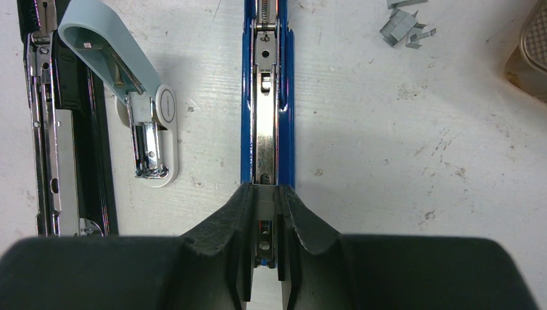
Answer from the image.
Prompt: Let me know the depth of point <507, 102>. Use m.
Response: Depth: 0.173m.

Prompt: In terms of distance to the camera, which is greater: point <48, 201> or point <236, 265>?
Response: Point <48, 201>, it's more distant.

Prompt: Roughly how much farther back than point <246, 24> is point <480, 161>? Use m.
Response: 0.026m, approximately.

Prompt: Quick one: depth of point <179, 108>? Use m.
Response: I'd say 0.186m.

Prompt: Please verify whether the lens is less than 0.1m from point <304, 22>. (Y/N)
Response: N

